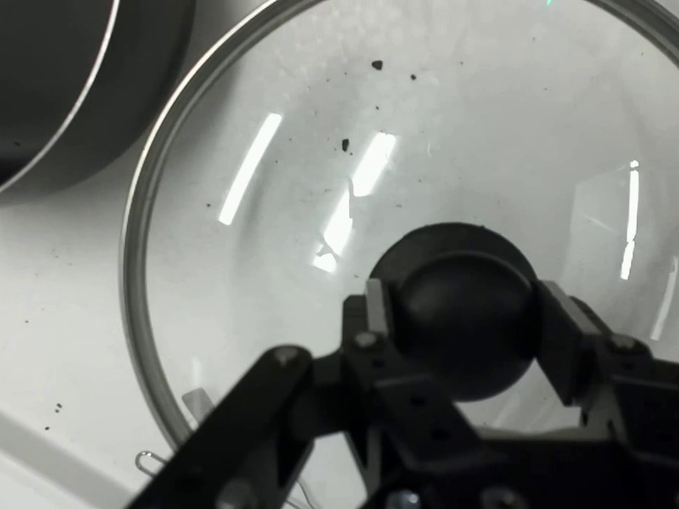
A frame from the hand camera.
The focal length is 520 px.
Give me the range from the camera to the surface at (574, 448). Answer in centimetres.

The camera is 9.2 centimetres from the surface at (574, 448).

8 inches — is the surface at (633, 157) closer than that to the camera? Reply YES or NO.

NO

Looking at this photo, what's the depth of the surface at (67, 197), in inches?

Maybe 12.8 inches.

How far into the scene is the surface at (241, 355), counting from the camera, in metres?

Estimated at 0.334 metres.

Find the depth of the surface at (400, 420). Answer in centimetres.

I'd estimate 9.1 centimetres.

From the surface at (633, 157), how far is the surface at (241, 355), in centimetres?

Roughly 25.9 centimetres.

